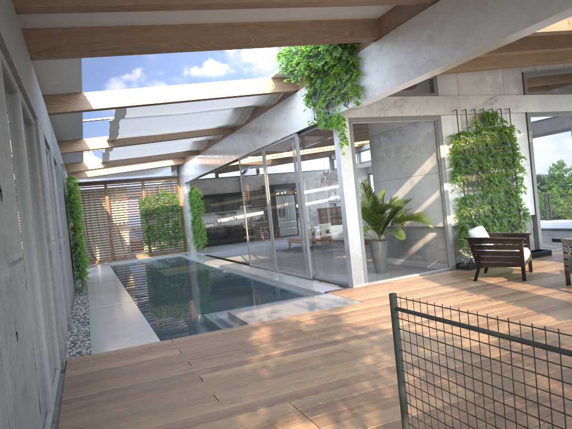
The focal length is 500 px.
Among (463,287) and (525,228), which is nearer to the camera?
(463,287)

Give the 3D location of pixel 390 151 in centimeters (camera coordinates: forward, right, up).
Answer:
(811, 171, 103)

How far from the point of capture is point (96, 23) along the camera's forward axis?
16.6ft

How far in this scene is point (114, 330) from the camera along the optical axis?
6.45m

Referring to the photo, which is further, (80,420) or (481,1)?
(481,1)

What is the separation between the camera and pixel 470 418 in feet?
9.62

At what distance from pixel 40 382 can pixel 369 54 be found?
5420 mm

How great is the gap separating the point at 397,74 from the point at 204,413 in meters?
4.57

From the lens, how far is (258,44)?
5.81 m

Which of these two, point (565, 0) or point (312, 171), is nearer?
point (565, 0)

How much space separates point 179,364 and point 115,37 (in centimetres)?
340

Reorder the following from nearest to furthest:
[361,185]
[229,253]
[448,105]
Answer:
[361,185] → [448,105] → [229,253]

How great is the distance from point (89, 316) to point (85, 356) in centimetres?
259

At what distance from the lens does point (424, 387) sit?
3.47 metres

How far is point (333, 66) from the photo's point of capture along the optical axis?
734cm

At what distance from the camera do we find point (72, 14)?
15.6ft

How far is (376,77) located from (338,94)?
0.82m

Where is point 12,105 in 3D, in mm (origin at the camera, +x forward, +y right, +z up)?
(3555, -1966, 780)

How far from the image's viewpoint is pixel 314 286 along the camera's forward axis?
8422mm

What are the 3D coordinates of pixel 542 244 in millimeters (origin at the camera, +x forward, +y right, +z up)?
(9337, 4838, -563)

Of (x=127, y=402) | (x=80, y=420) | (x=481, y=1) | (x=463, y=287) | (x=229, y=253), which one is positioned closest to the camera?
(x=80, y=420)

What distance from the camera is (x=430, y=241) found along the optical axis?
836 centimetres

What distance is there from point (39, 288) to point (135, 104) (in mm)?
4749
